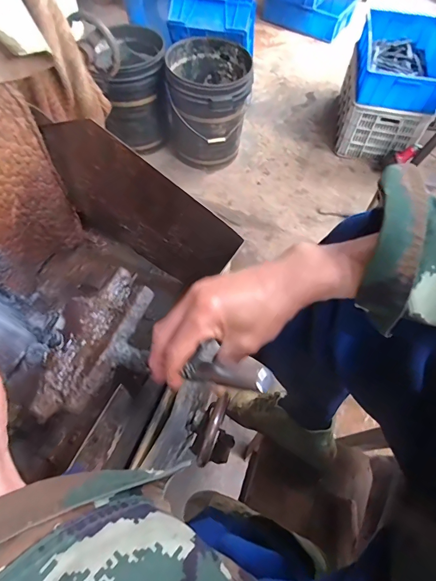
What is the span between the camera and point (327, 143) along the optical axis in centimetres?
197.1

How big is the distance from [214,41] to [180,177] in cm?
61.6

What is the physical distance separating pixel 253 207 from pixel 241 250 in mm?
285

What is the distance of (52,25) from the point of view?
1.585 ft

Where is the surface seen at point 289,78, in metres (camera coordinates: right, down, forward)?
(0.466, -1.393, 2.386)

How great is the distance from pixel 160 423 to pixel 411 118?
181.3 centimetres

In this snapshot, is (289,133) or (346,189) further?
(289,133)

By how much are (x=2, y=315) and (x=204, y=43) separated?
163.2cm

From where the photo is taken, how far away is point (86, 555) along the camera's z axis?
18.0 cm

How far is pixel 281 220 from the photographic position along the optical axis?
5.395 feet

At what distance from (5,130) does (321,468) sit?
0.73 metres

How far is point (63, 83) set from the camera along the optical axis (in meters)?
0.56

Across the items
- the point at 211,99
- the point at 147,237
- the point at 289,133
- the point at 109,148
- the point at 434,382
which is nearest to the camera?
the point at 434,382

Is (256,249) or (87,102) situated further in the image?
(256,249)

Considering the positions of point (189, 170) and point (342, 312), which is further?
point (189, 170)

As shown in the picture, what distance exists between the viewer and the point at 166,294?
598mm

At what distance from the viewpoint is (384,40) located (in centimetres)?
186.3

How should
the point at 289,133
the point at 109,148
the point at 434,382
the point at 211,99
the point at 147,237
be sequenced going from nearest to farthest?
the point at 434,382 → the point at 109,148 → the point at 147,237 → the point at 211,99 → the point at 289,133

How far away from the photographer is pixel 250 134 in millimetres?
1974

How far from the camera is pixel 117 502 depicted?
0.22 m

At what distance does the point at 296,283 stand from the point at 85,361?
231 mm

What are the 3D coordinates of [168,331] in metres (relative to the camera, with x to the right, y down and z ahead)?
(-0.043, 0.035, 0.311)

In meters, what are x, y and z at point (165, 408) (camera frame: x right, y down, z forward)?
(-0.066, 0.149, 0.458)
